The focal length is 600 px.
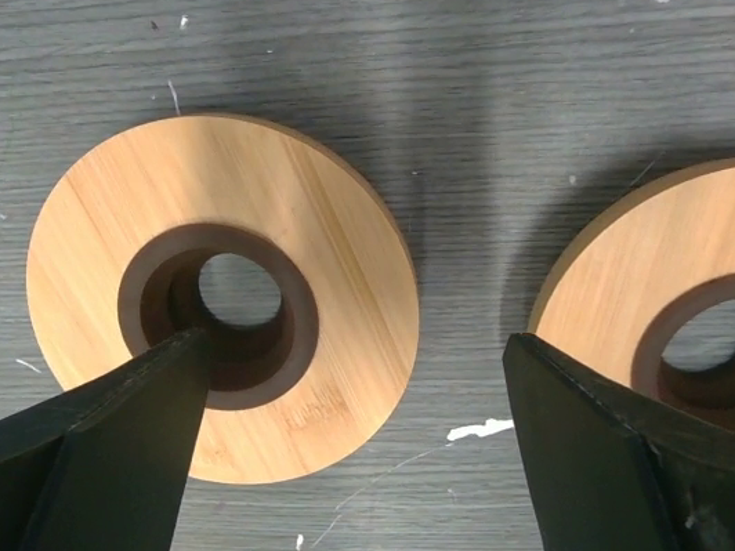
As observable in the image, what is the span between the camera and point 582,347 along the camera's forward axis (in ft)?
0.568

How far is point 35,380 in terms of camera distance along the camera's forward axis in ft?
0.727

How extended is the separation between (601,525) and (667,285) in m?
0.095

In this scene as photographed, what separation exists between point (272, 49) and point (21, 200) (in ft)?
0.326

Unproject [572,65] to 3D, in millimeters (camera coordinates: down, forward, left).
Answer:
(-60, 170, -59)

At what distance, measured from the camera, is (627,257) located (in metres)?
0.163

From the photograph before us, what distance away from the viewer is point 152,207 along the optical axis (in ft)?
0.548

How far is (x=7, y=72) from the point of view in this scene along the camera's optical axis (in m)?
0.183

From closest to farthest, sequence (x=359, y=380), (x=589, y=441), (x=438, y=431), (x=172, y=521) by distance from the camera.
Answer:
(x=589, y=441)
(x=172, y=521)
(x=359, y=380)
(x=438, y=431)

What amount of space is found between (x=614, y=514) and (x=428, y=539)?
6.37 inches

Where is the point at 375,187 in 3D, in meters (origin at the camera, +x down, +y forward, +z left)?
(-0.028, 0.187, -0.002)

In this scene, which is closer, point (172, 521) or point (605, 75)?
point (172, 521)

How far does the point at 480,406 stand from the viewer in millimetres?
211

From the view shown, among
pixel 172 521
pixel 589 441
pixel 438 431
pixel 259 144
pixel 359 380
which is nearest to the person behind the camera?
pixel 589 441

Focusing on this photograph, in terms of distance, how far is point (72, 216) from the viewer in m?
0.170

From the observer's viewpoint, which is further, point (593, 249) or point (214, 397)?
point (214, 397)

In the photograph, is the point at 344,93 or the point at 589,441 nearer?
the point at 589,441

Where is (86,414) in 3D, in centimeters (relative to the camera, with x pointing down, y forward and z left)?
(2.1, 9.1, 4.3)

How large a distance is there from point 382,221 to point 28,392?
0.513 ft

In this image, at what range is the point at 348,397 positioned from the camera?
0.183 meters

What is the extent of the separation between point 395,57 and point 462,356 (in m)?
0.099

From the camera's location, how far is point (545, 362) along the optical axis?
0.395 ft

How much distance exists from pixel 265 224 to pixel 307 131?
0.115 ft
